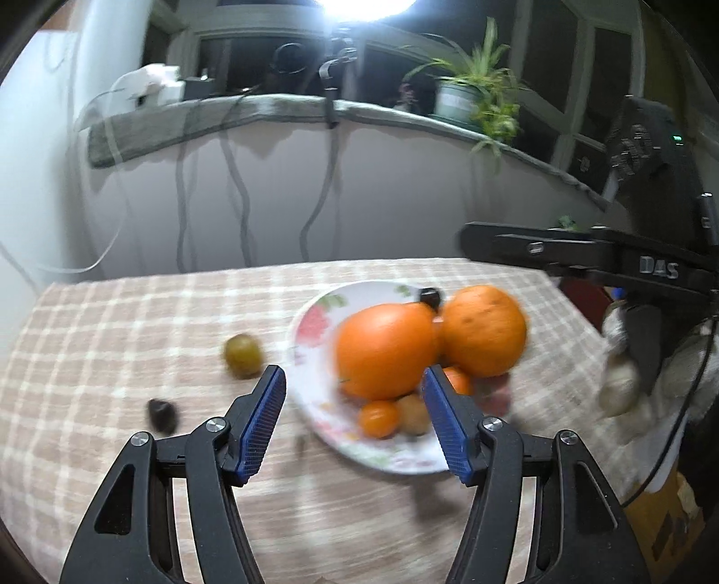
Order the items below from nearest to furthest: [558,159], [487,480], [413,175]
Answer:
[487,480]
[413,175]
[558,159]

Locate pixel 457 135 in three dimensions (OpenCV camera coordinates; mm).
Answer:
(198, -312, 436)

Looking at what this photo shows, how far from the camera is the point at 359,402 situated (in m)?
0.189

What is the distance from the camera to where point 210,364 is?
0.197 metres

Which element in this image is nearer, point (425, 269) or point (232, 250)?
point (425, 269)

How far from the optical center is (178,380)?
0.178m

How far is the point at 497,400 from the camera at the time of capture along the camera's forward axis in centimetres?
17.9

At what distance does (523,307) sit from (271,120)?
1.478 feet

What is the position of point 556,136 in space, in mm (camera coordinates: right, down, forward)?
(1410, -1135, 1282)

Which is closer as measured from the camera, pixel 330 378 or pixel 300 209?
pixel 330 378

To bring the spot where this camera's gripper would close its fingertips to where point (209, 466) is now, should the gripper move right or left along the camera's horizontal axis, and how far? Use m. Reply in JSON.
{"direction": "left", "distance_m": 0.038}

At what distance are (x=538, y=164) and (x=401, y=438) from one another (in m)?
0.712

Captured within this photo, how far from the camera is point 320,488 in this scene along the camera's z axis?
0.141 m

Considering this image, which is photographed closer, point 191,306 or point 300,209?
point 191,306

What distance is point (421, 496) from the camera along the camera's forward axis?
14.2 centimetres

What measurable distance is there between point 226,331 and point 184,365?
1.97 inches

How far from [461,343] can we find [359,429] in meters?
0.088

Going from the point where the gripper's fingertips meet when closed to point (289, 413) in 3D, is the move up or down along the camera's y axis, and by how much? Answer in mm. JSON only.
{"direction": "down", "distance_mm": 47}

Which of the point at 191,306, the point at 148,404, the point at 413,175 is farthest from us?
the point at 413,175

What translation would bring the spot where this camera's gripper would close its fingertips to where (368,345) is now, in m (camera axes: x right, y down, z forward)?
(0.008, -0.007, 0.032)

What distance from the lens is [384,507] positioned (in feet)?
0.442

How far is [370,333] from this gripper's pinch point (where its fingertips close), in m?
0.040

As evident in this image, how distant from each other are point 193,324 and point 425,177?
0.467 meters

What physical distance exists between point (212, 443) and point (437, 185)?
0.557 meters

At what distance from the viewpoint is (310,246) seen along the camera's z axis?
20.30 inches

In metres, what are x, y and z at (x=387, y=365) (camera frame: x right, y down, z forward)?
(0.019, 0.040, 0.160)

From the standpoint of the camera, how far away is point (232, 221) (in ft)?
1.415
